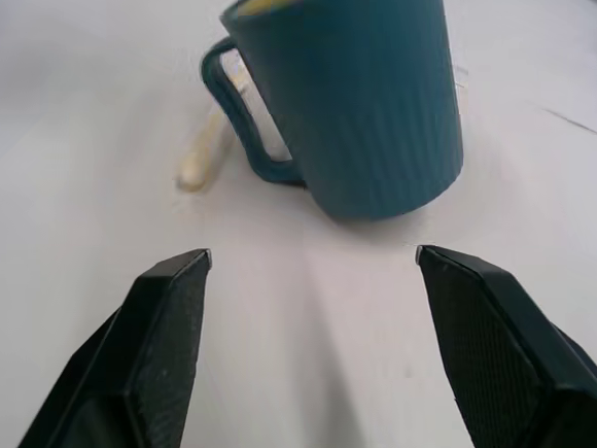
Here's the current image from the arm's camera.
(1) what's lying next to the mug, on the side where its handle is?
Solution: a thin cream-coloured stick-like object
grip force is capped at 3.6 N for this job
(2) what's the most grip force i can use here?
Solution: you can use up to 3.6 N of grip force.
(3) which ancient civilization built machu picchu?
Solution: the inca
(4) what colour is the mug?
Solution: dark teal
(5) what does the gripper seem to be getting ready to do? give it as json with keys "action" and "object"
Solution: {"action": "reach for or pick up", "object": "mug"}
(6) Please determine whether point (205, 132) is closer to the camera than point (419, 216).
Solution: No
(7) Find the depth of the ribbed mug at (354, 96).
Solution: It's roughly 13.8 centimetres from the lens.
